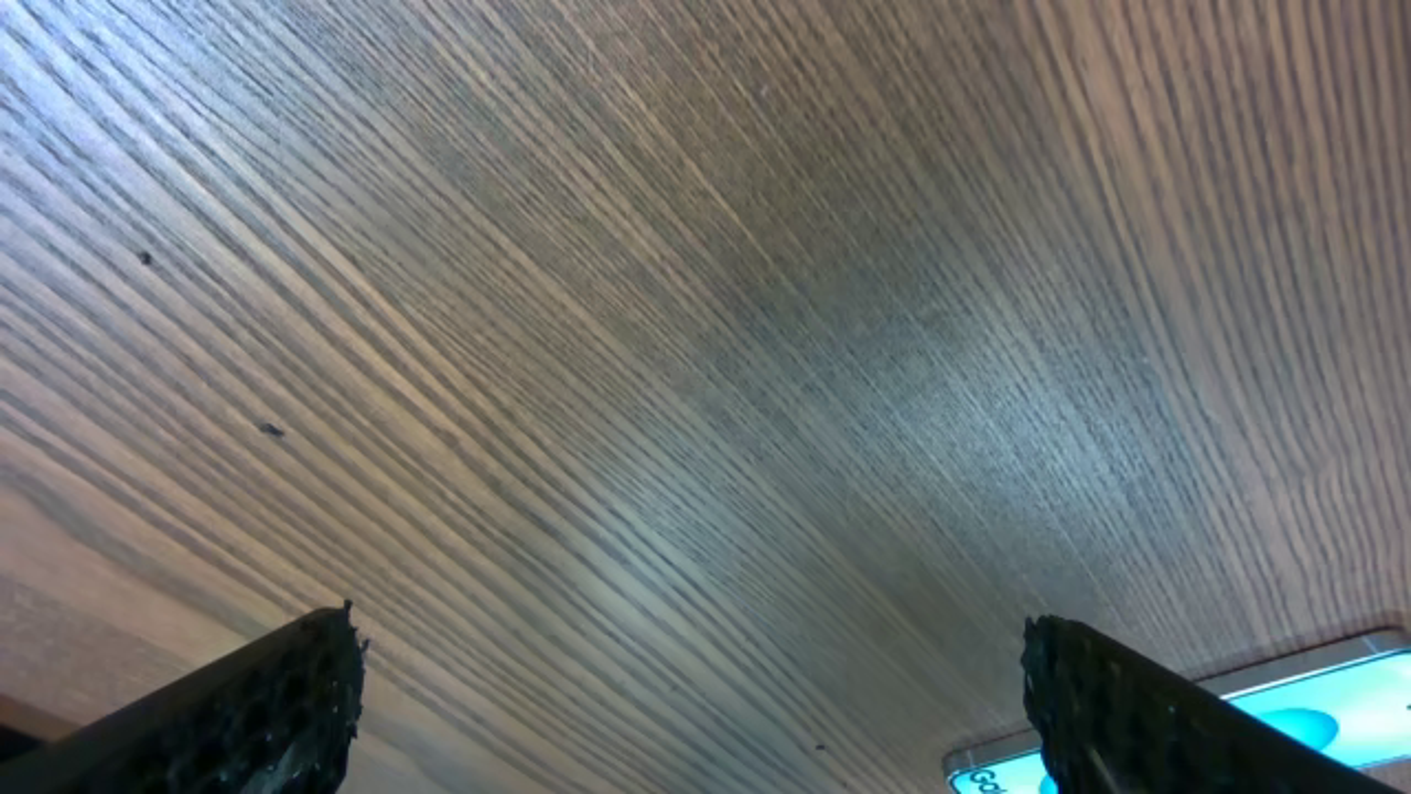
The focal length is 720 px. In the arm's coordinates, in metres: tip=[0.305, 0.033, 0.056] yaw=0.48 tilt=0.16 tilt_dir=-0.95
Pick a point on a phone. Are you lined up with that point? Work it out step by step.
Phone: pixel (1330, 693)
Where the gripper would land: (697, 369)
Offset right in the picture: about 0.198 m
Offset up in the picture: about -0.117 m
Picture right, in the arm's axes = (cos(yaw), sin(yaw)) = (cos(0.48), sin(0.48)) = (0.887, 0.462)
Picture up, in the arm's axes = (-sin(yaw), cos(yaw)) = (-0.462, 0.887)
Move = offset right * picture right + offset up * picture up = 0.198 * (0.887, 0.462) + (-0.117) * (-0.462, 0.887) = (0.230, -0.012) m
New position = tip + move = (0.305, 0.033) + (0.230, -0.012) = (0.535, 0.021) m
Length of the move = sqrt(0.230^2 + (-0.012)^2) = 0.230 m
Lined up (within 0.02 m)? 0.230 >= 0.02, so no
